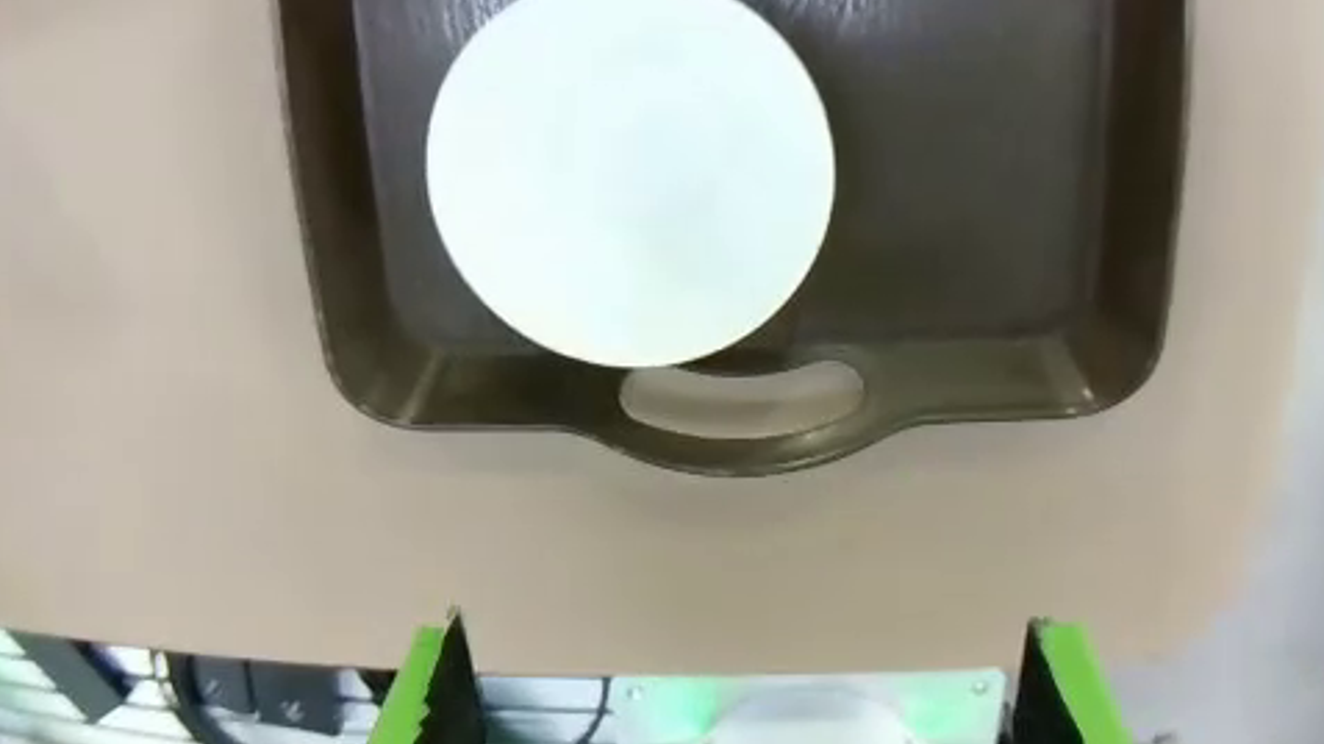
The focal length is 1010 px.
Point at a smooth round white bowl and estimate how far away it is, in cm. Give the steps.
Position in the image: (625, 142)
Endpoints: (426, 170), (834, 170)
Size in the image = 834 − 426 = 408 px
True size ≈ 11.4 cm
Distance = focal length × true size / size in the image = 1010 × 11.4 / 408 = 28.2 cm
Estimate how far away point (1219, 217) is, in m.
0.330
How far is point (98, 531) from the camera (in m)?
0.395
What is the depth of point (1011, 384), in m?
0.340
